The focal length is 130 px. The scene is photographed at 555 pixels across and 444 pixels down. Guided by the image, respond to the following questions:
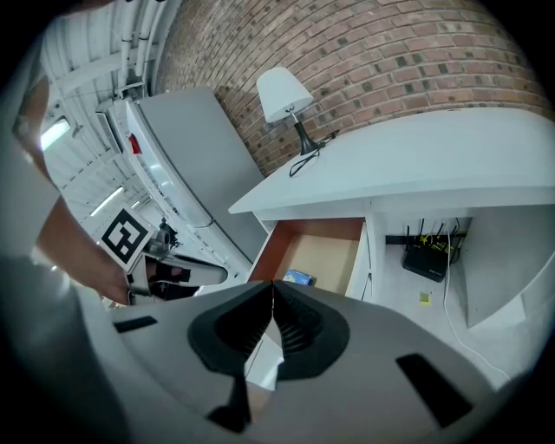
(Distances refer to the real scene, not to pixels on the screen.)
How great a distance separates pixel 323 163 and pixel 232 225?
633 mm

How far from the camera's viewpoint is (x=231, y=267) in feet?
4.079

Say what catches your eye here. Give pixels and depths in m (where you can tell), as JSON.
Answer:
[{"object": "packet", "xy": [300, 277], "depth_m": 0.356}, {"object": "black router", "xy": [428, 257]}]

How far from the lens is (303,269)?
0.385 meters

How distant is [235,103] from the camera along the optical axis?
706mm

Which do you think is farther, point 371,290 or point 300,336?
point 371,290

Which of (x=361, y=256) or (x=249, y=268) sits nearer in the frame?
(x=361, y=256)

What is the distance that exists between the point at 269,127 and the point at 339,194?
0.807 m

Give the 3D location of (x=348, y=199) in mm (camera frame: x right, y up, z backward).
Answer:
(122, 31, -201)

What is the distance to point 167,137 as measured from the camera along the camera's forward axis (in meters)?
0.495

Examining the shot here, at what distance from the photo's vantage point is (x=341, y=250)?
0.341 meters

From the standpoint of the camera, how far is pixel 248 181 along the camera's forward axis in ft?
2.809

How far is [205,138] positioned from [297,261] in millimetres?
815

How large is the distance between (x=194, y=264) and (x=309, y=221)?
1.022 feet

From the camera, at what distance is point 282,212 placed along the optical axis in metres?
0.325

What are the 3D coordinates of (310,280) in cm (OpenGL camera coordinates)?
(9.5, -17.3, -33.5)

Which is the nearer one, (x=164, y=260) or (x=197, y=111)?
(x=164, y=260)

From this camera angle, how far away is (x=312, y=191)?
179 mm
